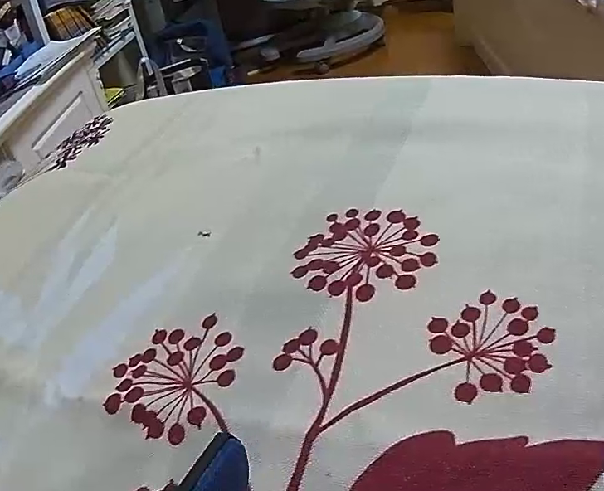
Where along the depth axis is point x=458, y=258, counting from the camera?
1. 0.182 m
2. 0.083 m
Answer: 1. 0.182 m
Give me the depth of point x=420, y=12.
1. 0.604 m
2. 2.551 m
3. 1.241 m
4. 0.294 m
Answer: 2. 2.551 m
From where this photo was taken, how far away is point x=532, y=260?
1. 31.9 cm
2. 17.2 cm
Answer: 2. 17.2 cm
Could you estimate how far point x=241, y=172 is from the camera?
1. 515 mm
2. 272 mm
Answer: 2. 272 mm
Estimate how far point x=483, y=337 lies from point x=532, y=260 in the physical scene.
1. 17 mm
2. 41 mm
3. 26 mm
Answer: 2. 41 mm
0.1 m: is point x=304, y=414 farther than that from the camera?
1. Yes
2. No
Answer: 1. Yes
